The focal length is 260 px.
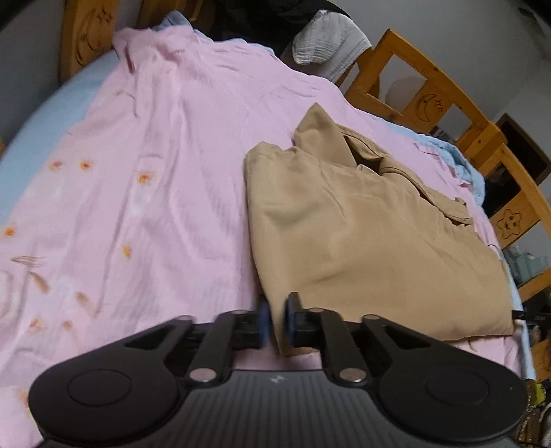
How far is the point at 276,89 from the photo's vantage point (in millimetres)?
359

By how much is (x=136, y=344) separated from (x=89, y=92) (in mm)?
290

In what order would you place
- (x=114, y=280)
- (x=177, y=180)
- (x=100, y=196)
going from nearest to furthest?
1. (x=114, y=280)
2. (x=100, y=196)
3. (x=177, y=180)

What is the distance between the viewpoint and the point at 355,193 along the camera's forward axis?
0.775 ft

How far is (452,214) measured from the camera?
1.042ft

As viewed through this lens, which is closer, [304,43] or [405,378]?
[405,378]

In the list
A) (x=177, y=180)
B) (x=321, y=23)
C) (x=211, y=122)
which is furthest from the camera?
(x=321, y=23)

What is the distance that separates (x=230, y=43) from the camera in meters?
0.391

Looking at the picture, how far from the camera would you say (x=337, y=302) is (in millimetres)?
166

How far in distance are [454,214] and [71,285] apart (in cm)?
44.9

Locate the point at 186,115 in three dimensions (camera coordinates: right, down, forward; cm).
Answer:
(-9.5, -12.9, 23.8)

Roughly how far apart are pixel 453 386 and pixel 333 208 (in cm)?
17.3

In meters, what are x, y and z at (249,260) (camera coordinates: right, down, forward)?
(-0.019, 0.016, 0.187)

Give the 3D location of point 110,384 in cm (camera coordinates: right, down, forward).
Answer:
(-4.3, 3.8, 4.9)

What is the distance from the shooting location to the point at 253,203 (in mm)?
184

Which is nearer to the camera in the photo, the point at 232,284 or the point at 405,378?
the point at 405,378

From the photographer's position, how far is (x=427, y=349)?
0.064 metres

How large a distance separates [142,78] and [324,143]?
239 millimetres

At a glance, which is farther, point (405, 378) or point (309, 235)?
point (309, 235)

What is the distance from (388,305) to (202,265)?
14.0cm

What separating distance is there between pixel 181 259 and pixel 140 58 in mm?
304

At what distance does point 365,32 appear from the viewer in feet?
4.663

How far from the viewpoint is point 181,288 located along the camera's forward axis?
6.06 inches
